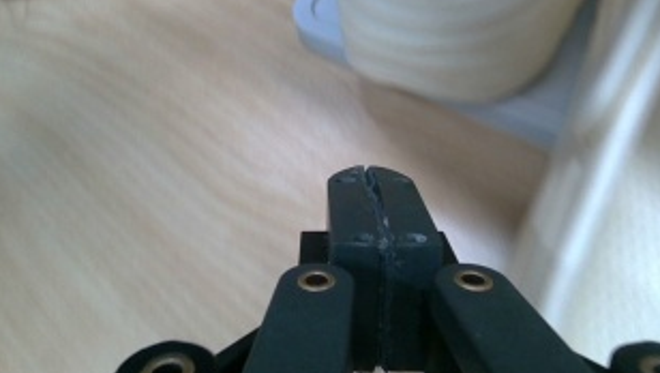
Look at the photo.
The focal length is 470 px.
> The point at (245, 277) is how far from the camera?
7.0 in
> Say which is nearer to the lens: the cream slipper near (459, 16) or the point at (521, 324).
the point at (521, 324)
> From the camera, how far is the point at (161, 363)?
2.3 in
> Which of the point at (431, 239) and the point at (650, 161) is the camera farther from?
the point at (650, 161)
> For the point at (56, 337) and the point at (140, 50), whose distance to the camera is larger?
the point at (140, 50)
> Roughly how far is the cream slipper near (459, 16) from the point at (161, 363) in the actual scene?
5.0 in
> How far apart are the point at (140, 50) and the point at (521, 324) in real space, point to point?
9.8 in
